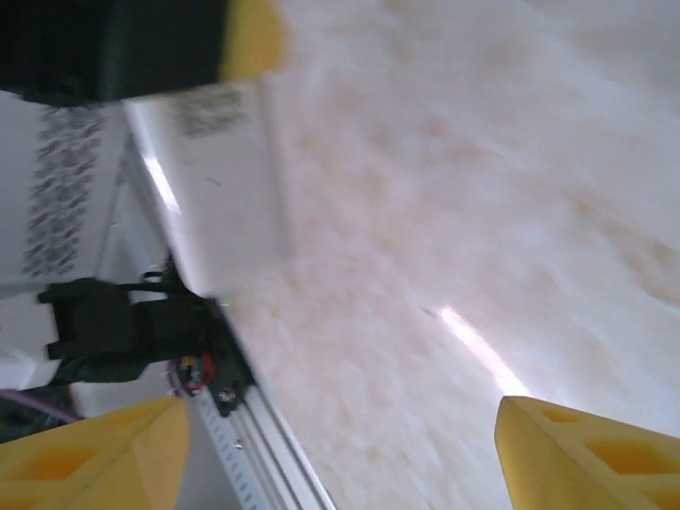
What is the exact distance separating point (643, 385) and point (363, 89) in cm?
23.2

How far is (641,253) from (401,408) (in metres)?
0.16

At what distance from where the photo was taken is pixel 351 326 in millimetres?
302

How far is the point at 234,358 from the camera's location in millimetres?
398

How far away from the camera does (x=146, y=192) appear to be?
557mm

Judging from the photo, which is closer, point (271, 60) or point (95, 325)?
point (271, 60)

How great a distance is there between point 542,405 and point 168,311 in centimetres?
38.4

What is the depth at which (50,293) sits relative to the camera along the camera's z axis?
0.34 meters

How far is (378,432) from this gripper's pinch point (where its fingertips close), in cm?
21.3

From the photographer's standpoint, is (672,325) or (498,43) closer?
(672,325)

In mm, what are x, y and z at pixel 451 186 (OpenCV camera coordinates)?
(64, -42, 242)

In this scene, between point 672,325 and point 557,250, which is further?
point 557,250

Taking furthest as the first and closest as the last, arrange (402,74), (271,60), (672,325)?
1. (402,74)
2. (672,325)
3. (271,60)

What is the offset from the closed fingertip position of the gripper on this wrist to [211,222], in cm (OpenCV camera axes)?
(-5.4, -5.1, 8.2)

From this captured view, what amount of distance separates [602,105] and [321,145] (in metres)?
0.19

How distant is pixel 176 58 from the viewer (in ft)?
0.41

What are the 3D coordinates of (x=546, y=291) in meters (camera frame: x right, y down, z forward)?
(0.103, 0.016, 0.207)

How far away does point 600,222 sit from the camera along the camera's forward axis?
0.19 meters

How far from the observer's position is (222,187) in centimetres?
17.1

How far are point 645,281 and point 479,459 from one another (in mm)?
130

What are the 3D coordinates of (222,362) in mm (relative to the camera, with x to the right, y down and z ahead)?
(-117, 103, 414)

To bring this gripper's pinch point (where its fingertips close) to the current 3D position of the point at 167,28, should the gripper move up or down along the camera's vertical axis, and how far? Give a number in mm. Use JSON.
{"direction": "up", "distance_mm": 102}

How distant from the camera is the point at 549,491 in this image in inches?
2.83

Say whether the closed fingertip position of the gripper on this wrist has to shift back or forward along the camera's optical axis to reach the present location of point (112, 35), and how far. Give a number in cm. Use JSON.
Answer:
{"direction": "forward", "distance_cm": 2.0}

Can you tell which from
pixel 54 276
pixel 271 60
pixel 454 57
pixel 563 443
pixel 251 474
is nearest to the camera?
pixel 563 443

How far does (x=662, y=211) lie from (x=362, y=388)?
0.20m

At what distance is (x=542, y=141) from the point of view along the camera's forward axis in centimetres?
20.6
